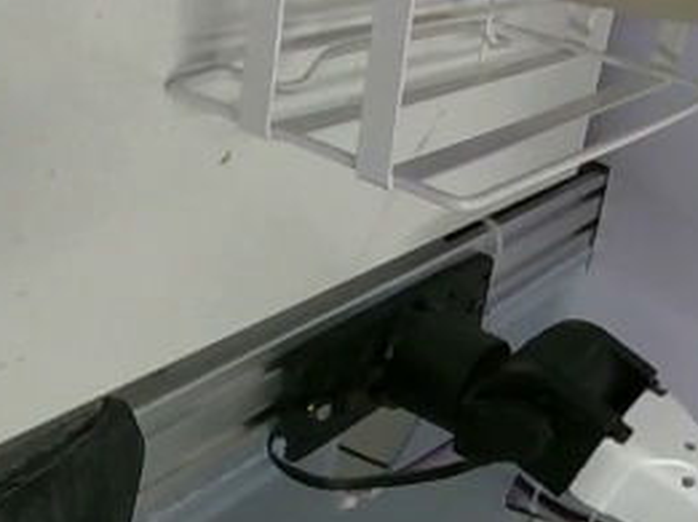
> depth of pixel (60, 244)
39.9 cm
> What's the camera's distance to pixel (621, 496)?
52.4 cm
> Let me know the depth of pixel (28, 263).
39.1 cm
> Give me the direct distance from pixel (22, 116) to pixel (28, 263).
5.5 cm
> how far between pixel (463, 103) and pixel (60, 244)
28.3 cm
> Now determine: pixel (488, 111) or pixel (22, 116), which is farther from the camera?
Pixel (488, 111)
